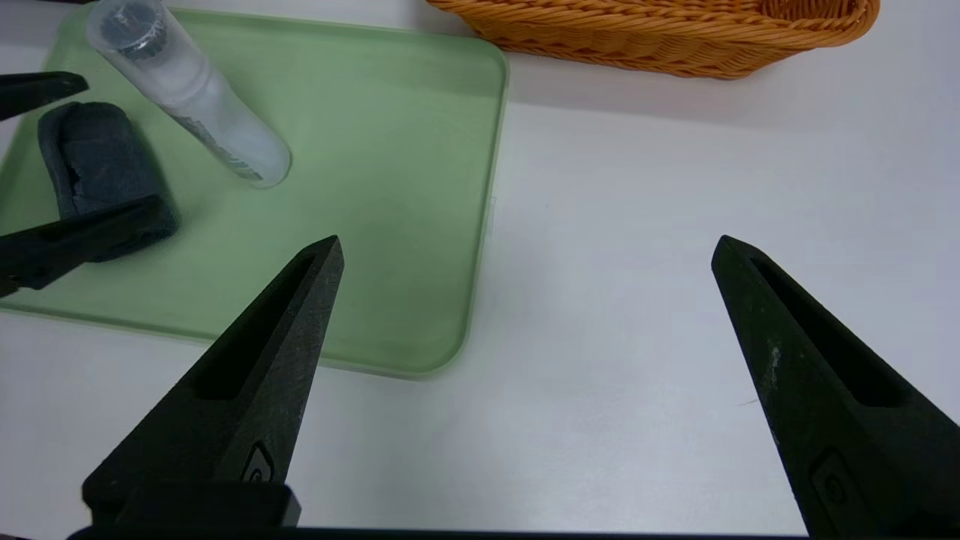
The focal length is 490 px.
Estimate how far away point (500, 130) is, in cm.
37.6
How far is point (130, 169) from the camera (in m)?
0.336
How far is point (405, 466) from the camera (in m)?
0.320
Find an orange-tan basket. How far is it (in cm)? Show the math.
Location: (659, 37)
Edges: (486, 40), (855, 40)
Apparent size = 855 - 486 = 369 px
Real size ≈ 24.7 cm
Distance = focal length * real size / apparent size = 490 * 24.7 / 369 = 32.8 cm
